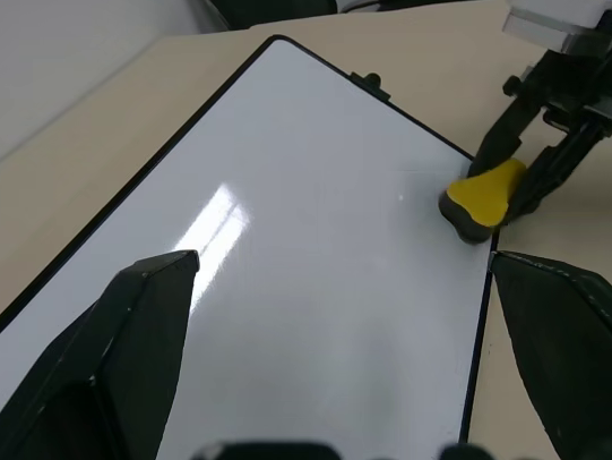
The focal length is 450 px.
the point at (382, 253) camera depth ... 23.8 cm
range the point at (243, 115) to the point at (298, 311) ... 11.7 cm
camera distance the point at (298, 311) minus the point at (501, 261) ... 10.1 cm
farther from viewpoint the point at (199, 209) vs the point at (415, 135) ... The point at (415, 135)
